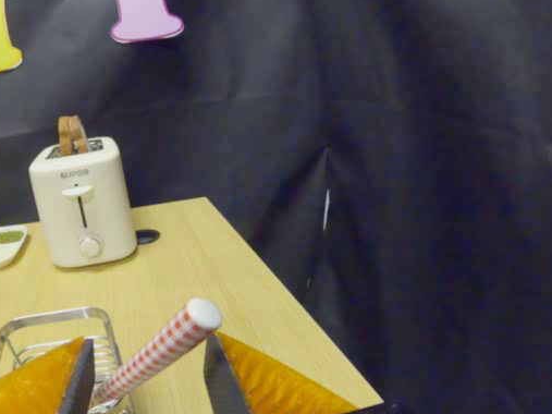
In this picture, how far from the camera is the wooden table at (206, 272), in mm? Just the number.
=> 393
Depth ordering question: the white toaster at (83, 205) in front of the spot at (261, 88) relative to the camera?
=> Yep
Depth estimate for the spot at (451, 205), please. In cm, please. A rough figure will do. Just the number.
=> 57
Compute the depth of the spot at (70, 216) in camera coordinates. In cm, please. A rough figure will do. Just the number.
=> 37
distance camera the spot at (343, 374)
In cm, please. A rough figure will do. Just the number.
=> 24
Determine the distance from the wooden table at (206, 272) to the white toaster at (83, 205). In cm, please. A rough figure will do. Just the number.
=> 17
